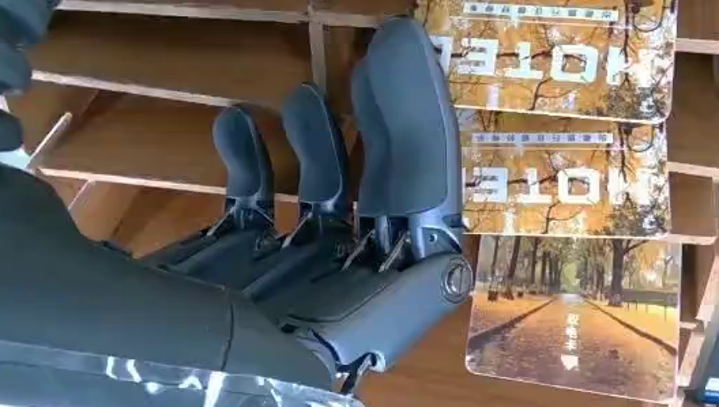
I need the actual distance from the spot at (711, 366) to the spot at (710, 165), not the on-screen one. 13.8 in
For this image, is the spot at (617, 187) less than 9 in away from the camera? yes
camera distance: the spot at (267, 8) less than the spot at (102, 159)? yes
How far is it from the spot at (617, 187) over to the spot at (267, 8)? 3.8 in
How much more distant from the viewpoint is the spot at (711, 366) than the spot at (710, 165)? 10.9 in
Determine whether the spot at (573, 228) is located at a distance greater than 3 in from the camera. yes
How far off is the spot at (402, 198) from whoever took this picture? 5.3 in
